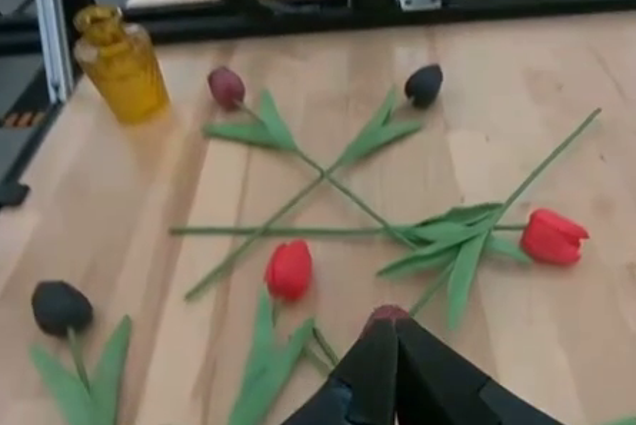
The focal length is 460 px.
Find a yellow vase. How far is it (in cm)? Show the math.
Location: (123, 60)
Opposite edges: (92, 81), (148, 40)
Apparent span = sqrt((148 - 92)**2 + (81 - 40)**2) = 69 px
Physical span ~ 6.9 cm
Distance from the camera = focal length * physical span / apparent span = 460 * 6.9 / 69 = 46.0 cm
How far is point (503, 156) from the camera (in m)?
0.423
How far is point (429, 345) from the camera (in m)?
0.088
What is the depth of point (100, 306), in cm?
35.3
